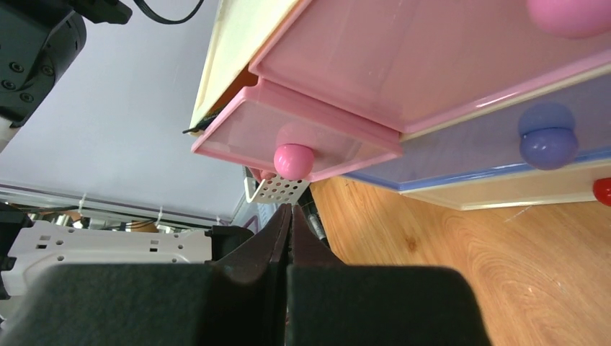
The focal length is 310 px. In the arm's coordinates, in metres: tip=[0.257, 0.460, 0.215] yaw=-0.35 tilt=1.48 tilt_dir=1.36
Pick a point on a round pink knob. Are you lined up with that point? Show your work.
Round pink knob: pixel (293, 158)
Where the gripper would land if lowered straight down: (498, 267)
Offset right in the image ≈ 0.018 m (measured parallel to the ground, though from here the point appears left of the landing spot)
Offset up in the image ≈ 0.017 m
Image right, in the arm's axes = (cos(yaw), sin(yaw)) = (cos(-0.35), sin(-0.35)) = (0.939, -0.343)
Image up, in the arm's axes = (-sin(yaw), cos(yaw)) = (0.343, 0.939)
Move = offset right · image right + offset up · image up = 0.018 · (0.939, -0.343) + 0.017 · (0.343, 0.939) = (0.023, 0.010) m
New position = tip + move = (0.257, 0.460) + (0.023, 0.010) = (0.280, 0.470) m
Length of the move = √(0.023² + 0.010²) = 0.025 m
Lined up (within 0.02 m)? 0.025 ≥ 0.02, so no
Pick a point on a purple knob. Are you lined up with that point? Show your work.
Purple knob: pixel (548, 144)
Where the gripper would land if lowered straight down: (498, 267)
Offset right in the image ≈ 0.090 m
Offset up in the image ≈ 0.012 m
Image right, in the arm's axes = (cos(yaw), sin(yaw)) = (cos(-0.35), sin(-0.35)) = (0.939, -0.343)
Image up, in the arm's axes = (-sin(yaw), cos(yaw)) = (0.343, 0.939)
Move = offset right · image right + offset up · image up = 0.090 · (0.939, -0.343) + 0.012 · (0.343, 0.939) = (0.089, -0.020) m
New position = tip + move = (0.257, 0.460) + (0.089, -0.020) = (0.346, 0.440) m
Length of the move = √(0.089² + (-0.020)²) = 0.091 m
Lined up (within 0.02 m)? 0.091 ≥ 0.02, so no
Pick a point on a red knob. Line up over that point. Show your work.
Red knob: pixel (601, 187)
Where the gripper would land if lowered straight down: (498, 267)
Offset right in the image ≈ 0.087 m
Offset up in the image ≈ 0.015 m
Image right, in the arm's axes = (cos(yaw), sin(yaw)) = (cos(-0.35), sin(-0.35)) = (0.939, -0.343)
Image up, in the arm's axes = (-sin(yaw), cos(yaw)) = (0.343, 0.939)
Move = offset right · image right + offset up · image up = 0.087 · (0.939, -0.343) + 0.015 · (0.343, 0.939) = (0.087, -0.016) m
New position = tip + move = (0.257, 0.460) + (0.087, -0.016) = (0.344, 0.444) m
Length of the move = √(0.087² + (-0.016)²) = 0.088 m
Lined up to begin with (within 0.02 m)? 0.088 ≥ 0.02, so no
